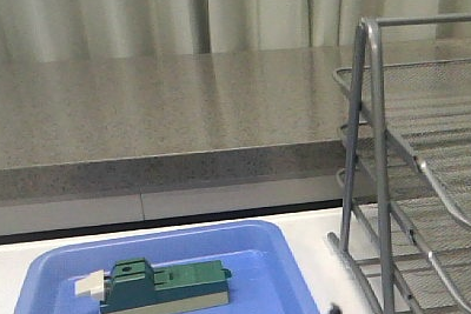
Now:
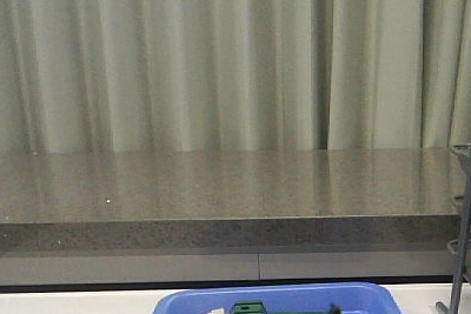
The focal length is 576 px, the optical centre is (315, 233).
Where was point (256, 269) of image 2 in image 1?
[135, 211]
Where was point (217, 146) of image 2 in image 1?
[84, 53]
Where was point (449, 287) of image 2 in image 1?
[339, 214]
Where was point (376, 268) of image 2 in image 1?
[265, 196]
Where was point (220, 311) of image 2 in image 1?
[99, 273]
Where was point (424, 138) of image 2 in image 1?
[313, 34]
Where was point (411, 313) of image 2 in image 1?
[301, 248]
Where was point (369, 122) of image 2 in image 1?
[253, 20]
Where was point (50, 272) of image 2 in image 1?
out of view
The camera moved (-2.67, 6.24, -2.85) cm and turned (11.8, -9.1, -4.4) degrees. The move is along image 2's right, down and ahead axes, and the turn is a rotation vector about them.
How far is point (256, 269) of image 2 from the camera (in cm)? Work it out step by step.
In image 1: (135, 211)
Lens distortion: small
Corrected for the turn = (135, 211) rotated by (-11.8, 9.1, 4.4) degrees = (228, 319)
Shift in y = 319 - 269 = 50 px
Pixels from centre = 319 - 233 = 86 px
Depth = (focal length · move down - pixels from centre · move ahead) / shift = (576 · 6.24 - 86 · (-2.85)) / 50 = (3594.24 - (-245.1)) / 50 = 3839.34 / 50 = 76.8 cm
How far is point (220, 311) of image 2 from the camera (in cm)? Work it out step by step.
In image 1: (99, 273)
Lens distortion: small
Corrected for the turn = (99, 273) rotated by (-11.8, 9.1, 4.4) degrees = (186, 378)
Shift in y = 378 - 311 = 67 px
Pixels from centre = 378 - 233 = 145 px
Depth = (focal length · move down - pixels from centre · move ahead) / shift = (576 · 6.24 - 145 · (-2.85)) / 67 = (3594.24 - (-413.25)) / 67 = 4007.49 / 67 = 59.8 cm
